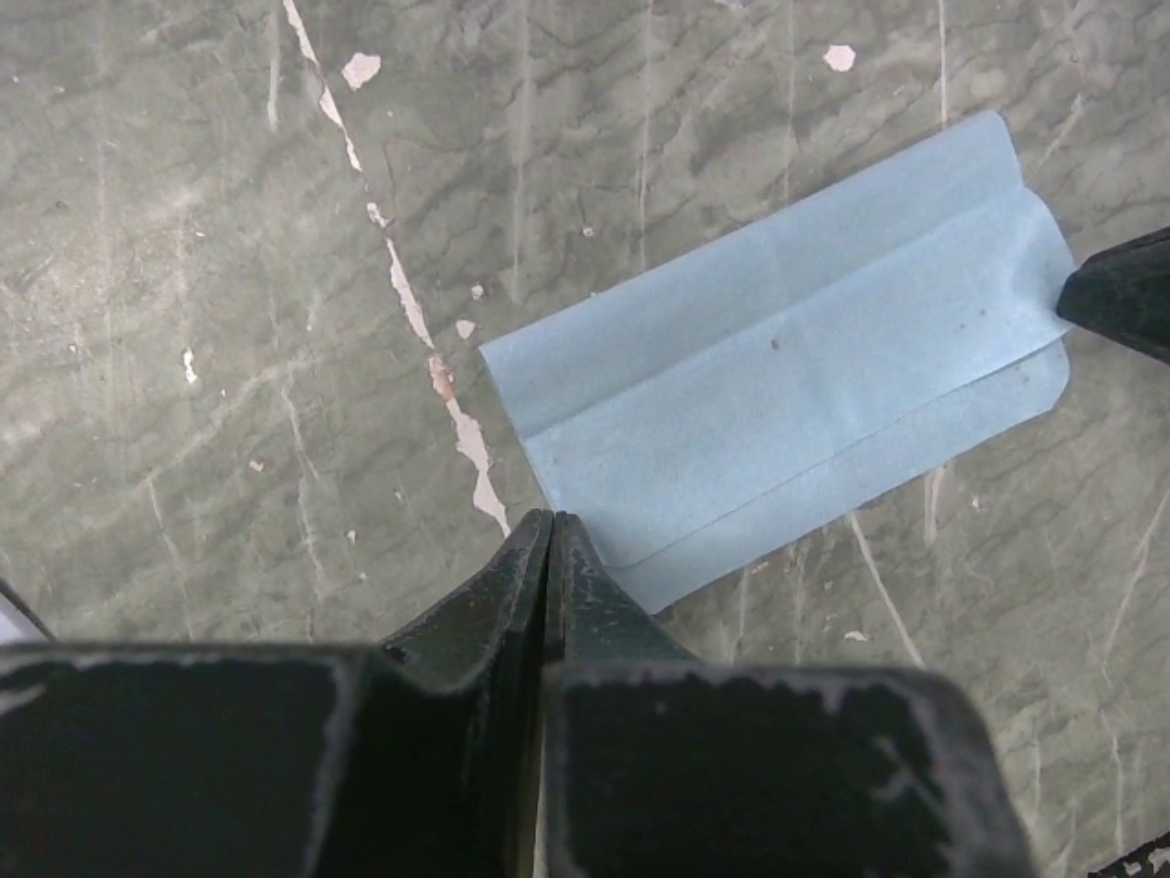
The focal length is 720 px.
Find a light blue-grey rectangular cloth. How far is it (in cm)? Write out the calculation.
Location: (790, 370)
Edges: (740, 231), (867, 501)
Apparent size = sqrt((867 - 740)^2 + (501 - 231)^2) = 298 px
Actual size: about 7.3 cm
Distance = focal length * actual size / apparent size = 720 * 7.3 / 298 = 17.6 cm
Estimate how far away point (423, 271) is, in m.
0.159
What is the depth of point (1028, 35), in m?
0.179
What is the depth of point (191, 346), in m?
0.152
